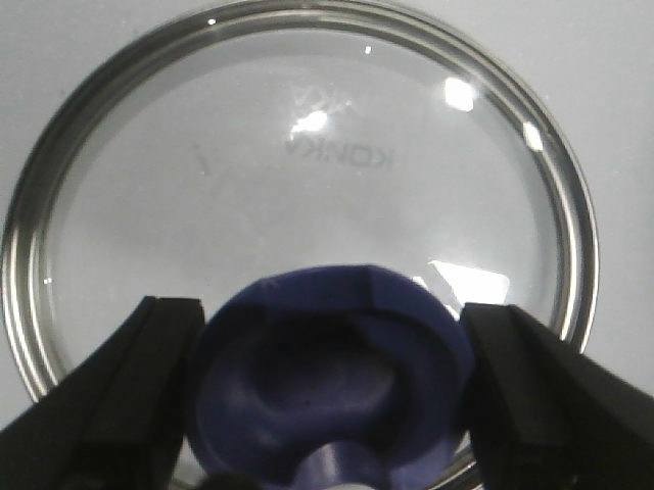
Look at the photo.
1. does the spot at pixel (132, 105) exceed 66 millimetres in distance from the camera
yes
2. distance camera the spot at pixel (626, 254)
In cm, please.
The depth is 17.0 centimetres.
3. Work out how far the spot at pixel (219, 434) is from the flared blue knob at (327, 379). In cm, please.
approx 2.2 centimetres
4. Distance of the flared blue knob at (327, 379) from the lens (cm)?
9.4 centimetres or so.
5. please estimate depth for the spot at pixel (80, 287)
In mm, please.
It's about 155 millimetres away.
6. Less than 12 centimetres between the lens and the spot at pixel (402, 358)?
yes
